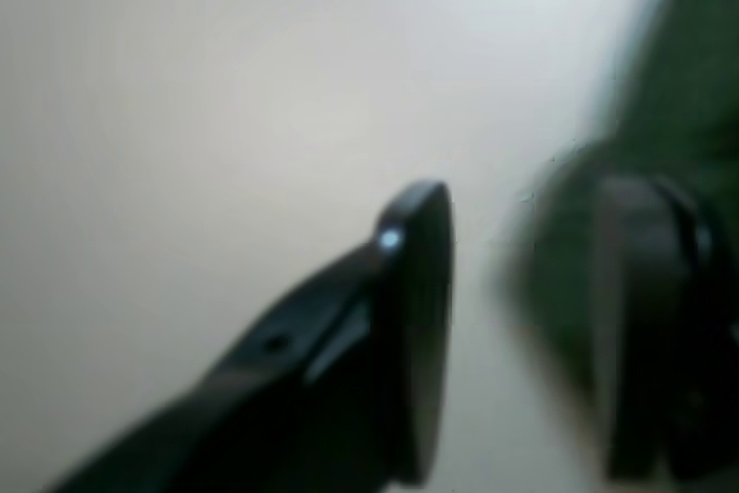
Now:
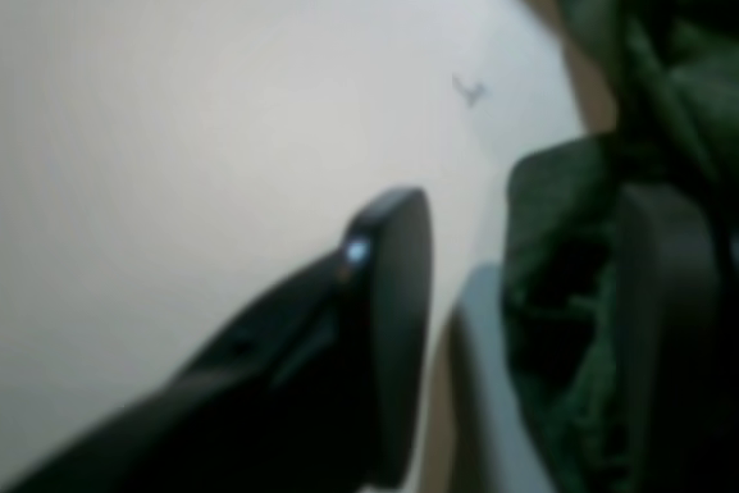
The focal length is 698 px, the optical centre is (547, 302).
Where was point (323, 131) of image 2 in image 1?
[590, 37]
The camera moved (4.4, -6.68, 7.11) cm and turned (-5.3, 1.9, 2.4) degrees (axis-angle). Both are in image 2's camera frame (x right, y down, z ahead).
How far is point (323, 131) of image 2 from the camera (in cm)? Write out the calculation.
Match in image 1: (590, 37)
Lens distortion: small
Corrected for the turn = (590, 37) rotated by (5.3, -1.9, -2.4) degrees = (555, -41)
Parallax in x = 555 - 323 = 232 px
Pixels from centre = 555 - 547 = 8 px
Depth = (focal length · move right - pixels from centre · move ahead) / parallax = (698 · 4.4 - 8 · 7.11) / 232 = (3071.2 - 56.88) / 232 = 3014.32 / 232 = 13.0 cm
